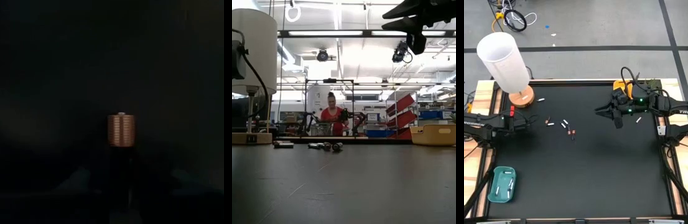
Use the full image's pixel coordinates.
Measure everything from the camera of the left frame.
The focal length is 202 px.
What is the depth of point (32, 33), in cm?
10.6
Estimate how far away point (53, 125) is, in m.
0.11
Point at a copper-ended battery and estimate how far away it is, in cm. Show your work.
Location: (122, 129)
Edge pixels: (121, 113), (121, 147)
Span in the image = 147 − 113 = 34 px
Actual span ≈ 1.6 cm
Distance from the camera = focal length × actual span / span in the image = 202 × 1.6 / 34 = 9.5 cm
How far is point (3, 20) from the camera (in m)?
0.10
